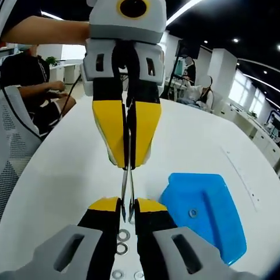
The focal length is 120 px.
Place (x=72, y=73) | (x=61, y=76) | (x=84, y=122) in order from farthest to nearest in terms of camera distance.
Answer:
1. (x=72, y=73)
2. (x=61, y=76)
3. (x=84, y=122)

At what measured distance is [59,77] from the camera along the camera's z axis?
2486 millimetres

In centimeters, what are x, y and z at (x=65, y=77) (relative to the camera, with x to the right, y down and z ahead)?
(-234.1, -204.9, 305.0)

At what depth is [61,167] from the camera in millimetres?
192

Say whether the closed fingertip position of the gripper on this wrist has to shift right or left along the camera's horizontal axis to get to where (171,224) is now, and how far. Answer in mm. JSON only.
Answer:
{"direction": "right", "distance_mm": 29}

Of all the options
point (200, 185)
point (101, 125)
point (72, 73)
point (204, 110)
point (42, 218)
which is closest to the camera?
point (101, 125)

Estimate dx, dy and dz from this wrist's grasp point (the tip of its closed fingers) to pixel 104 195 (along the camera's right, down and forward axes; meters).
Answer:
(-0.048, 0.024, 0.052)

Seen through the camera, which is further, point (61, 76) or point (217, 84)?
point (217, 84)

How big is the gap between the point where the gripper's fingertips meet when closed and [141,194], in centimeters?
7.7

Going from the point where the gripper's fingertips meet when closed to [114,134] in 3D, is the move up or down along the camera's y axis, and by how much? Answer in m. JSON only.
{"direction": "up", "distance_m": 0.068}

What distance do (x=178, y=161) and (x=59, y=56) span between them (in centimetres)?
494.6

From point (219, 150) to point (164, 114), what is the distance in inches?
10.69

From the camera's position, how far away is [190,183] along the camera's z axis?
0.193 metres

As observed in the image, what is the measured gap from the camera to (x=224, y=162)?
1.100 feet

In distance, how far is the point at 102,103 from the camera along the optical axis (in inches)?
3.12

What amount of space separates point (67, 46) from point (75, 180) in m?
5.014

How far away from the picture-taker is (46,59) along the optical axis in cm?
213.8

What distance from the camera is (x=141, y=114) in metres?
0.086

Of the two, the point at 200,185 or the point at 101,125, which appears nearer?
the point at 101,125

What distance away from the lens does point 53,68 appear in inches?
83.92

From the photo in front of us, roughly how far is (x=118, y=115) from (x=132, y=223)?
0.500ft

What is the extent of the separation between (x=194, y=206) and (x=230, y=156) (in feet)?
1.027

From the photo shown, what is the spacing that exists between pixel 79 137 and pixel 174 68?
1.894m

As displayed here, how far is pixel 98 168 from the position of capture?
8.49 inches

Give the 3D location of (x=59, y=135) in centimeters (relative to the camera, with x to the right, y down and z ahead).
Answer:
(-20.0, -1.4, 26.3)

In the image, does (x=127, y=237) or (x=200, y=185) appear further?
(x=200, y=185)

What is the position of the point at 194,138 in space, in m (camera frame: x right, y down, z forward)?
(0.194, -0.006, 0.409)
